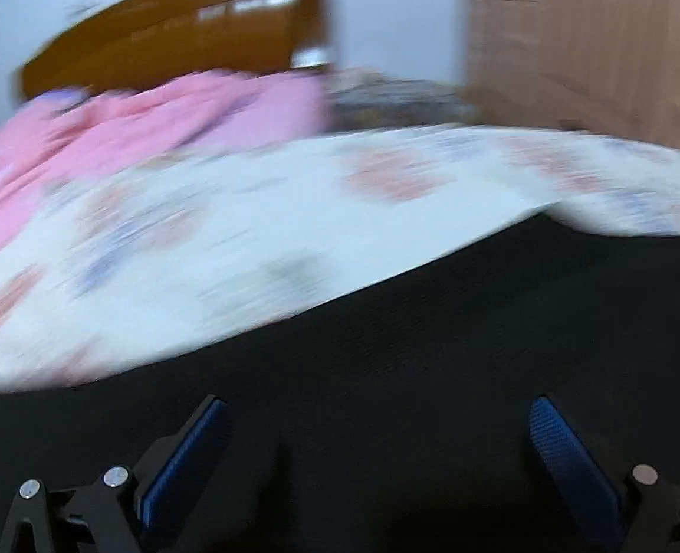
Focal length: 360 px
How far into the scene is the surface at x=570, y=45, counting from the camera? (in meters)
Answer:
Approximately 0.64 meters.
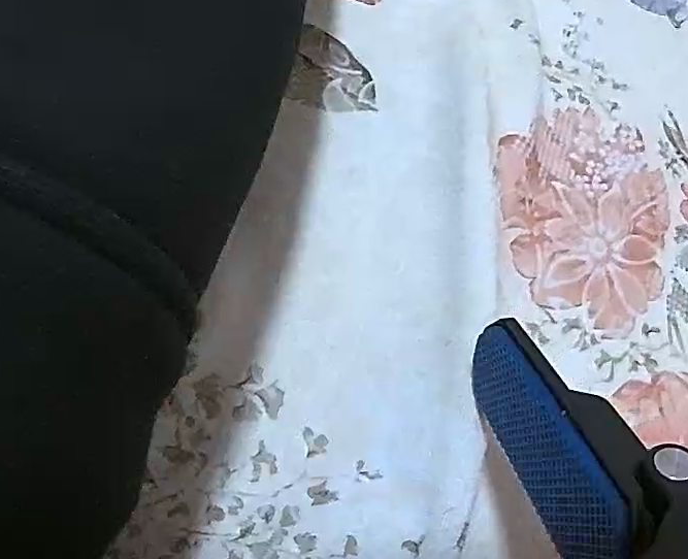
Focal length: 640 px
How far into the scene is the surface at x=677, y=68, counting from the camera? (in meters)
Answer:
Approximately 0.22 meters.
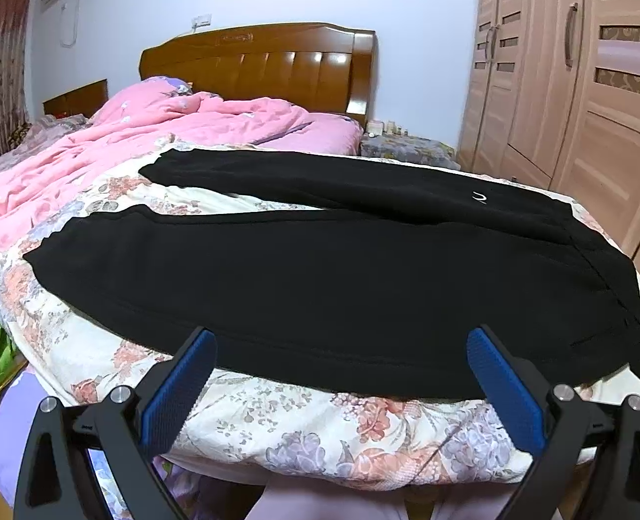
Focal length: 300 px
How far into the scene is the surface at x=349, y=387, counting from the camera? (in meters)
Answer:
Approximately 0.22 meters.
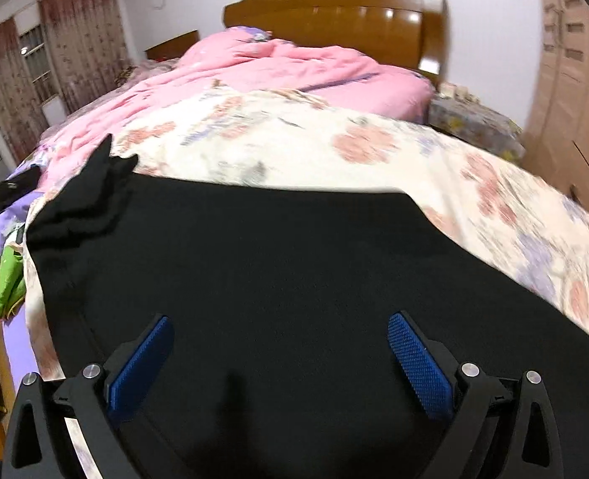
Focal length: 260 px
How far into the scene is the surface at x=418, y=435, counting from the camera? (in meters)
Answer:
Approximately 0.10 meters.
